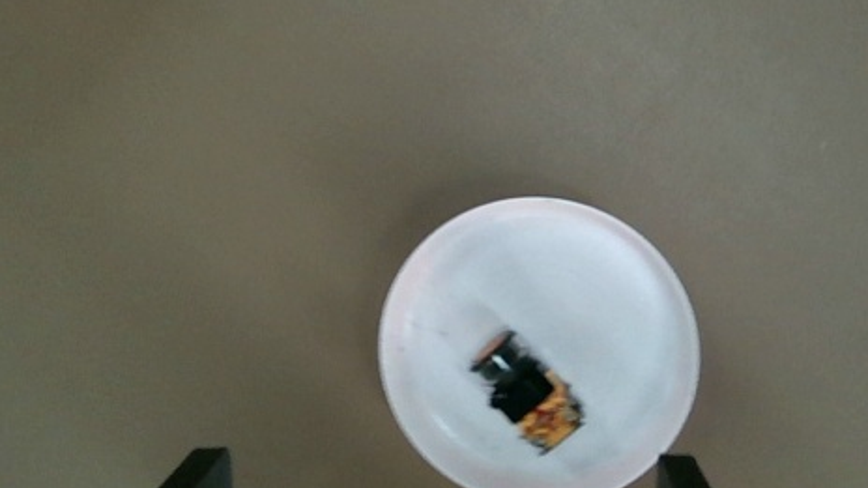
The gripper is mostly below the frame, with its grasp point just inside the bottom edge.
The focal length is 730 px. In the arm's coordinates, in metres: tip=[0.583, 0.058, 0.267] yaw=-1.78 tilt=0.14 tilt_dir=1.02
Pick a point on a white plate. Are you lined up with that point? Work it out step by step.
White plate: at (550, 270)
Spot straight below the gripper: (534, 278)
Offset right in the image ≈ 0.010 m
Offset up in the image ≈ 0.005 m
Image right, in the arm's axes = (cos(yaw), sin(yaw)) = (cos(-1.78), sin(-1.78)) = (-0.208, -0.978)
Image up, in the arm's axes = (-sin(yaw), cos(yaw)) = (0.978, -0.208)
Move = offset right × image right + offset up × image up = 0.010 × (-0.208, -0.978) + 0.005 × (0.978, -0.208) = (0.003, -0.011) m
Goal = tip + move = (0.583, 0.058) + (0.003, -0.011) = (0.586, 0.047) m
Length of the move = √(0.003² + (-0.011)²) = 0.011 m
Lined up (within 0.02 m)? 0.011 < 0.02, so yes
